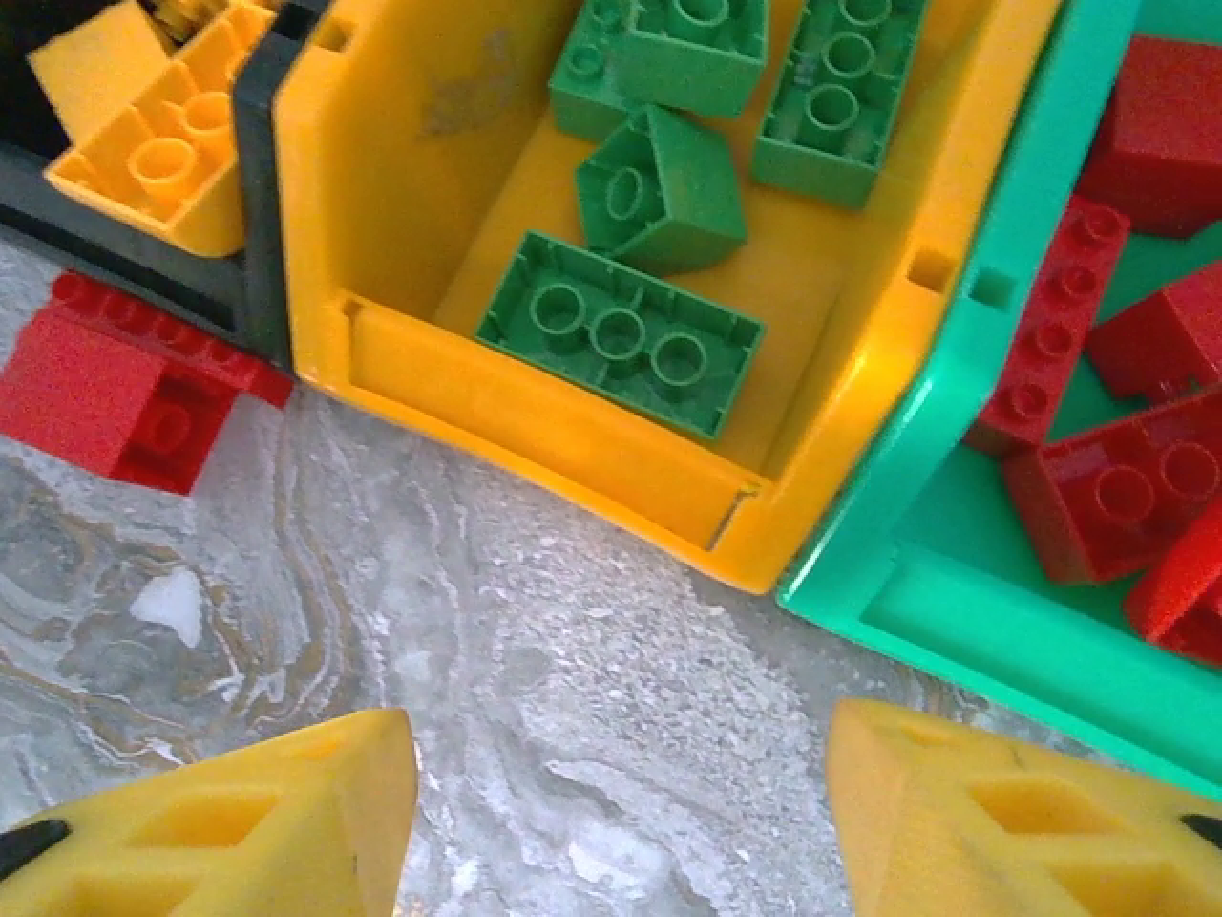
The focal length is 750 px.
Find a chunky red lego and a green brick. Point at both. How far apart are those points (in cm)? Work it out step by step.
Chunky red lego: at (1089, 243), depth ≈ 17.5 cm
Green brick: at (575, 314), depth ≈ 19.0 cm
Difference across the image ≈ 12.3 cm
Depth difference = 19.0 − 17.5 = 1.5 cm
Total distance = √(difference across the image² + depth difference²) = √(12.3² + 1.5²) = 12.4 cm
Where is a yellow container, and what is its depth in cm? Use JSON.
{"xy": [422, 153], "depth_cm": 17.0}
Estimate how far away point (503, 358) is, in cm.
15.7
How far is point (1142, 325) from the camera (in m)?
0.170
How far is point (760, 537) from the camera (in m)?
0.149
